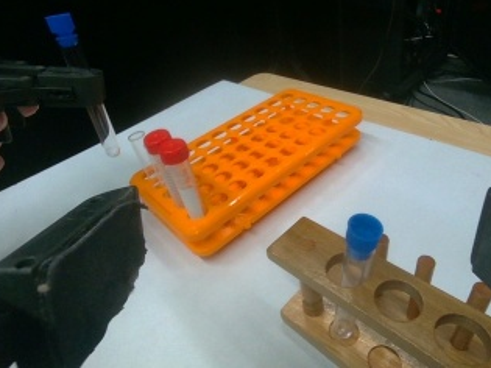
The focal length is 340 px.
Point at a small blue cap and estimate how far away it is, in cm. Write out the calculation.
Pixel: (365, 226)
Edge pixels: (364, 214), (364, 258)
Size in the image = 258 − 214 = 44 px
True size ≈ 2.0 cm
Depth = focal length × true size ÷ size in the image = 340 × 2.0 ÷ 44 = 15.5 cm
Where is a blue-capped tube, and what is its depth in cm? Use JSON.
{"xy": [60, 21], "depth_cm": 23.6}
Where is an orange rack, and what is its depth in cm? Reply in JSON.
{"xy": [262, 153], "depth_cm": 34.8}
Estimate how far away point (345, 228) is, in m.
0.317
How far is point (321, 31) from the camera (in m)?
1.512
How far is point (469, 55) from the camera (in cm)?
165.2
